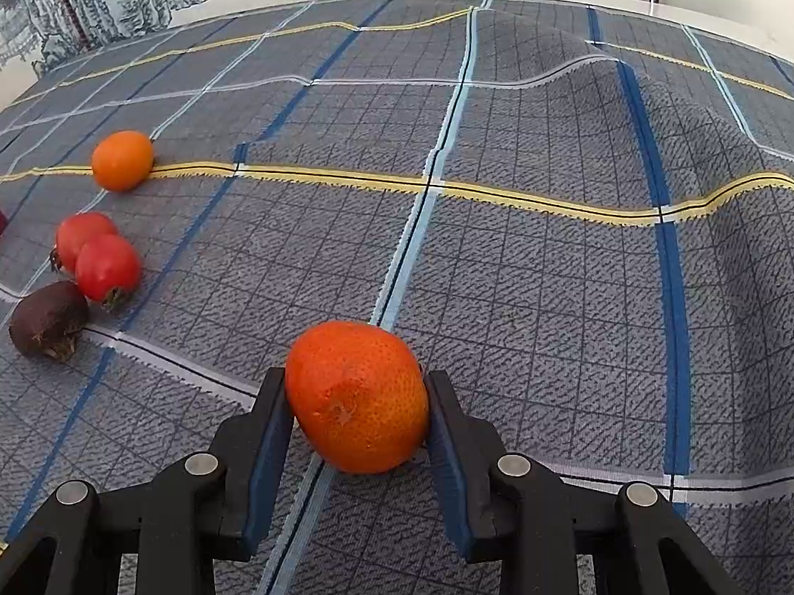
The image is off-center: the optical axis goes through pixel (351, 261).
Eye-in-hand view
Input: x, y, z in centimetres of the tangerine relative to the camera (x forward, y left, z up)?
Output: (9.4, -0.1, -2.9)
